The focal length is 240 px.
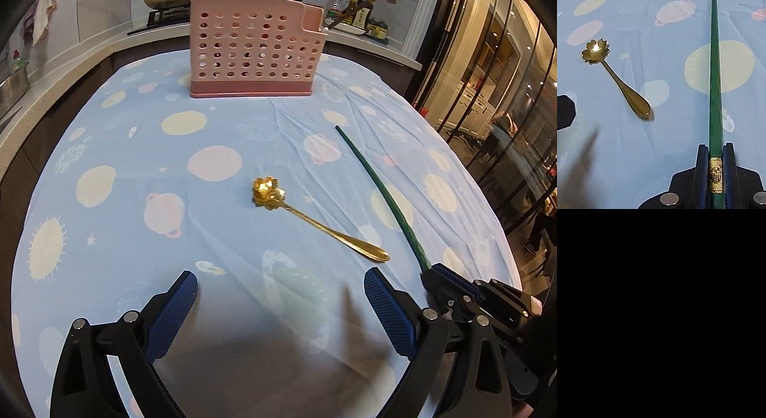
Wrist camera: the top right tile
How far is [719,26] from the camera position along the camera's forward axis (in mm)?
195

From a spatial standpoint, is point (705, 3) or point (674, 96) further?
point (705, 3)

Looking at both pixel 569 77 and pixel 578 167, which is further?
pixel 569 77

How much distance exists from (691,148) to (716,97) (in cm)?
3.7

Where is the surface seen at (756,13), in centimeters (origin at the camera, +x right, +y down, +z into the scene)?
(8.4, -8.4, 19.4)

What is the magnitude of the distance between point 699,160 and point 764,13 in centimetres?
15.5

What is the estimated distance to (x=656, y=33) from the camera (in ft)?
0.707

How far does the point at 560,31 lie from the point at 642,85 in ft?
0.628

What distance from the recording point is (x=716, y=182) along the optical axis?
111 mm

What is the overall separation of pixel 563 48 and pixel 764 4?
0.225 meters

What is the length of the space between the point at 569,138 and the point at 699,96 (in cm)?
10.1

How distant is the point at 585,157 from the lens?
0.508ft

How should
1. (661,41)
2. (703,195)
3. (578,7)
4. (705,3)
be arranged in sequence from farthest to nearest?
1. (578,7)
2. (705,3)
3. (661,41)
4. (703,195)

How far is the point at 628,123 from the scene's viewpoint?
0.526 feet

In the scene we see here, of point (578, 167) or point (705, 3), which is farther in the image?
point (705, 3)

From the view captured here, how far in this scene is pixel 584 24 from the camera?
280 millimetres

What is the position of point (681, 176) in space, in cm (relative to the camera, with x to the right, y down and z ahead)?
(0.7, 3.0, 9.6)

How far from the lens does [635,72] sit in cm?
19.0

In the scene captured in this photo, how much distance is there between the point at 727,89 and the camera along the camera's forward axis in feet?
0.498

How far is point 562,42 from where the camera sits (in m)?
0.271

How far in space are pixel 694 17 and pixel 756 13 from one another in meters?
0.058

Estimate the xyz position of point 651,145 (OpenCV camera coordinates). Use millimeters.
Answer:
(-7, 25, 144)

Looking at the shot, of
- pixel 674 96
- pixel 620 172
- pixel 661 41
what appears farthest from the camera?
pixel 661 41
